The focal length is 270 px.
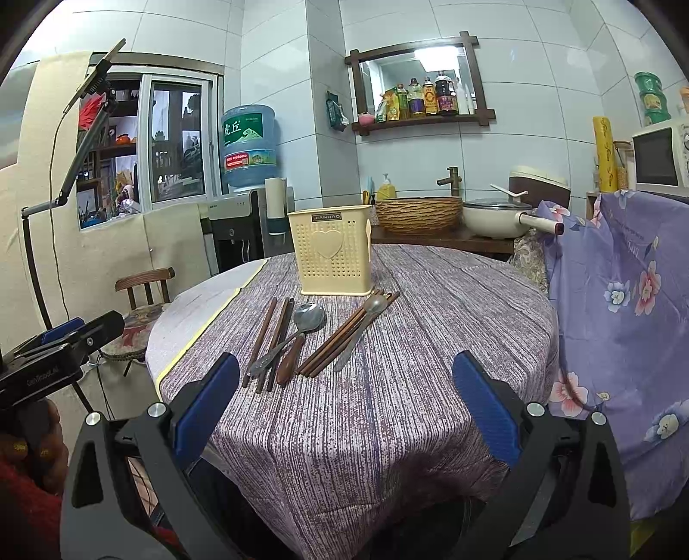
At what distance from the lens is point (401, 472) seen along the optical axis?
17.5cm

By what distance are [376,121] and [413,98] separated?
0.239 metres

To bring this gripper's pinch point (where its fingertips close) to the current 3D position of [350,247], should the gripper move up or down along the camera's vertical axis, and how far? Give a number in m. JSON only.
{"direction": "up", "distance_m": 0.088}

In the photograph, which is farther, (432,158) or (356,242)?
(432,158)

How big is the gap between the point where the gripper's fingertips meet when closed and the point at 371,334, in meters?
0.216

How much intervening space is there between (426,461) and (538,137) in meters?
1.437

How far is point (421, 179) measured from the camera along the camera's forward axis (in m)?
1.290

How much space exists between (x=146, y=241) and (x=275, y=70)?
3.440ft

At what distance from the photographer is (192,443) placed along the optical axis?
0.202 feet

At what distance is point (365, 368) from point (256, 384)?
0.118 meters

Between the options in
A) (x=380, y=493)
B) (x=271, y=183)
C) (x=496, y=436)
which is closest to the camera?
(x=496, y=436)

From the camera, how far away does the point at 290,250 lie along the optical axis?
1190mm

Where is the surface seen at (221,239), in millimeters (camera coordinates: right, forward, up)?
(-580, 1139, 182)

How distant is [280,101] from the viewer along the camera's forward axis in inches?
42.40

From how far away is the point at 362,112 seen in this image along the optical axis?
1.284 metres

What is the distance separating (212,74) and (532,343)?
1684mm

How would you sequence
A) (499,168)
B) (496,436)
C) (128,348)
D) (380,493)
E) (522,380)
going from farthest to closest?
(499,168), (128,348), (522,380), (380,493), (496,436)

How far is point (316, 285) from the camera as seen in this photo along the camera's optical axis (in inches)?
19.23

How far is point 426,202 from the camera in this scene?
0.925m

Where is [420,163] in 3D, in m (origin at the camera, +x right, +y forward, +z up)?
(0.397, 1.264, 0.602)

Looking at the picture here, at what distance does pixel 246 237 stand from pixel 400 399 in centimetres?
100.3

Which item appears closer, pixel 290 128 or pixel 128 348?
pixel 128 348

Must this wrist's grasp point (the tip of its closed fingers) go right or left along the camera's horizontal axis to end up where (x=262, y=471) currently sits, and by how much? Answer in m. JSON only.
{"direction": "left", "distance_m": 0.075}

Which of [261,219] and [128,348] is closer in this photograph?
[128,348]

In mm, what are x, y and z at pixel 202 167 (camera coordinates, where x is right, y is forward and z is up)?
(-738, 1137, 571)

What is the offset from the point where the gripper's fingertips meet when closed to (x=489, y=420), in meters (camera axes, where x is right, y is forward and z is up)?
(0.049, -0.057, -0.012)

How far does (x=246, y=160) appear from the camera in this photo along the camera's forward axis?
100.9 cm
